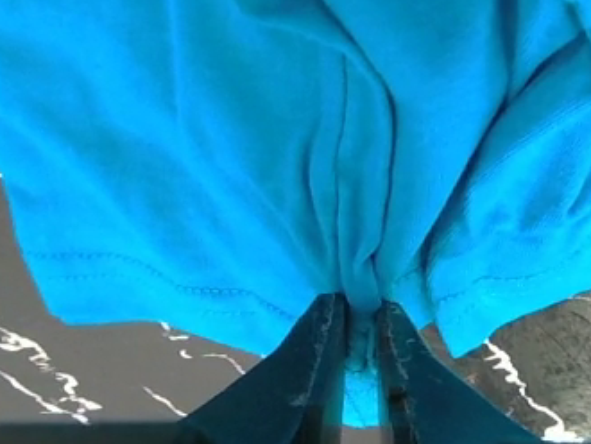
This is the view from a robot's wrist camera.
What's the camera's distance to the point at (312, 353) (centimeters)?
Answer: 10.7 cm
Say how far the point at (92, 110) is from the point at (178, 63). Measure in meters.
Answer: 0.024 m
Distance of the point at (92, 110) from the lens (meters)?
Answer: 0.148 m
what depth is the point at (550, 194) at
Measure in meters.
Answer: 0.138 m
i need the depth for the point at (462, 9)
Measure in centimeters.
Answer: 11.9 cm
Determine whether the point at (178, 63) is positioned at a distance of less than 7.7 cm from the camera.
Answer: nope
